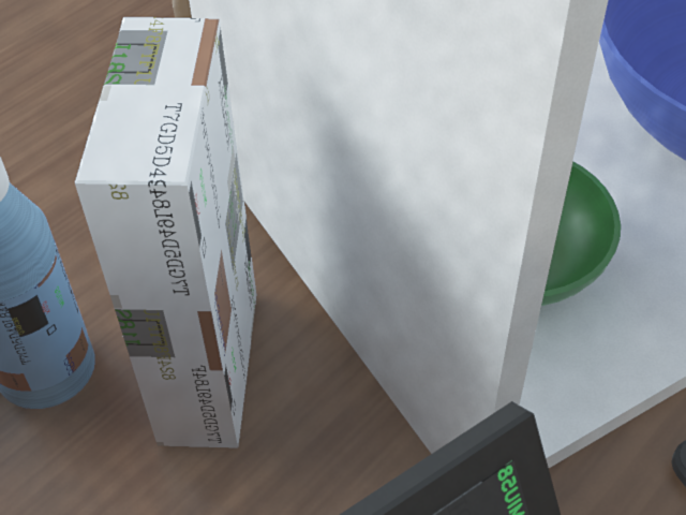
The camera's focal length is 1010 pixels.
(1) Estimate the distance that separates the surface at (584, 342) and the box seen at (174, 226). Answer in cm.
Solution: 21.8 centimetres.
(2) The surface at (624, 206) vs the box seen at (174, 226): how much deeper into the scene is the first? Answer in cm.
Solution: 18.5 centimetres.
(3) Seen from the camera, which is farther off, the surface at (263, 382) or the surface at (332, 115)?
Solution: The surface at (263, 382).
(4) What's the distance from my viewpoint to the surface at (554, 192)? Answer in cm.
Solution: 28.1 centimetres.
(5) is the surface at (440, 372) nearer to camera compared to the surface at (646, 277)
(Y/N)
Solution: Y.
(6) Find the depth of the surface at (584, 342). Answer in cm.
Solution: 46.4 centimetres.
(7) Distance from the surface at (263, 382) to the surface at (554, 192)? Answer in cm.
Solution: 22.3 centimetres.
